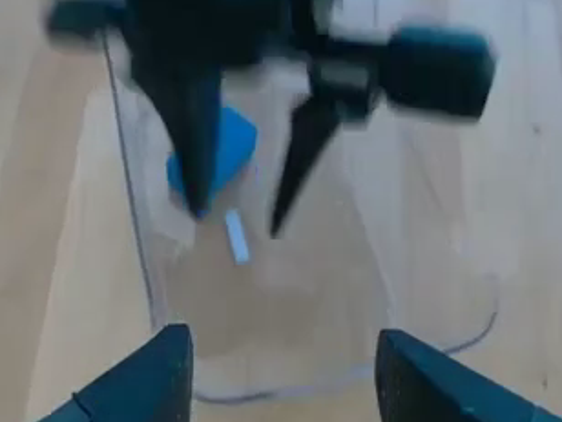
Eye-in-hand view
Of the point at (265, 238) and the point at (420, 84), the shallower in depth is the point at (420, 84).
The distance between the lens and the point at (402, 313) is 405 millimetres.
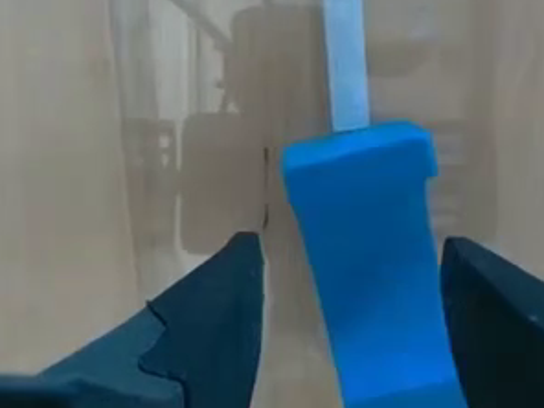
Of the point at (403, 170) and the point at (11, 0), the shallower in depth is the point at (403, 170).
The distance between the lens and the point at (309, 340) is 164 millimetres.
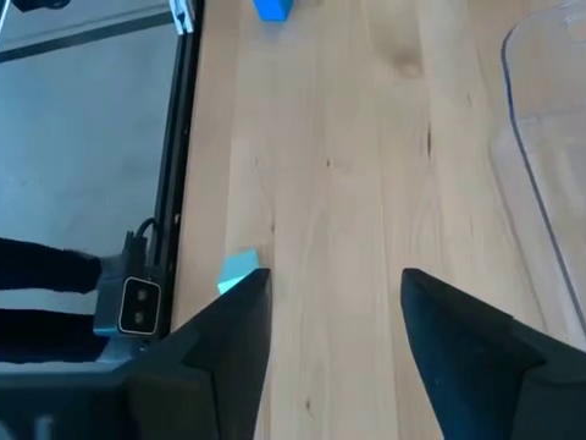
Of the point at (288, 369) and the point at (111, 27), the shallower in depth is the point at (288, 369).
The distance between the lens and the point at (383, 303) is 313 millimetres.
